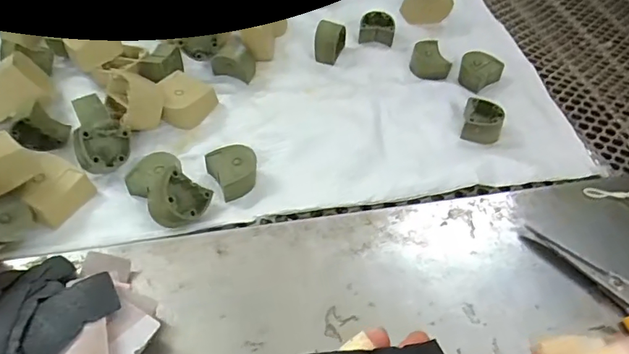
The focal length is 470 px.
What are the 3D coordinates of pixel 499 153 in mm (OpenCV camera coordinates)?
(194, -25, 489)

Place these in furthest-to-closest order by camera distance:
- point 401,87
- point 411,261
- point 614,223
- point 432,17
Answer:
point 432,17
point 401,87
point 614,223
point 411,261

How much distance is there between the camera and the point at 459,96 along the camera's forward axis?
1.778 feet

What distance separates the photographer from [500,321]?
1.139ft

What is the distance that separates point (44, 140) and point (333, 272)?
314 mm

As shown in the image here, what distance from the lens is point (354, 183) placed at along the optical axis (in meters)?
0.444

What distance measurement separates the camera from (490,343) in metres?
0.337

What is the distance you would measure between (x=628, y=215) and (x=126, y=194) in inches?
18.02

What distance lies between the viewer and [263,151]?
462mm

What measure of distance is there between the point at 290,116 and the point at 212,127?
82 mm

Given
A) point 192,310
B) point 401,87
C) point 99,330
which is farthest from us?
point 401,87

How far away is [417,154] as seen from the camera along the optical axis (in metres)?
0.474

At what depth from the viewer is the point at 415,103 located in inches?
20.64

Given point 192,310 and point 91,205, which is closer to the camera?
point 192,310

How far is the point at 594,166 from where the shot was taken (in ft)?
1.570

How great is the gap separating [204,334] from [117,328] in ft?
0.193

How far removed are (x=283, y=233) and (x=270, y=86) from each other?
0.706ft

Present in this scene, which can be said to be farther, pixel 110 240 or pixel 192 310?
pixel 110 240

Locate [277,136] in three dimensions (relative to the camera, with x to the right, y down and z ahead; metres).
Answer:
(-0.038, -0.041, 0.471)

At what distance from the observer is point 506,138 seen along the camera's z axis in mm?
503

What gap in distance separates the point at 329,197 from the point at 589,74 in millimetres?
400

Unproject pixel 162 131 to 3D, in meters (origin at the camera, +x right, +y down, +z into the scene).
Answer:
(-0.158, -0.047, 0.484)

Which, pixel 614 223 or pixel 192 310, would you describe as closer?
pixel 192 310
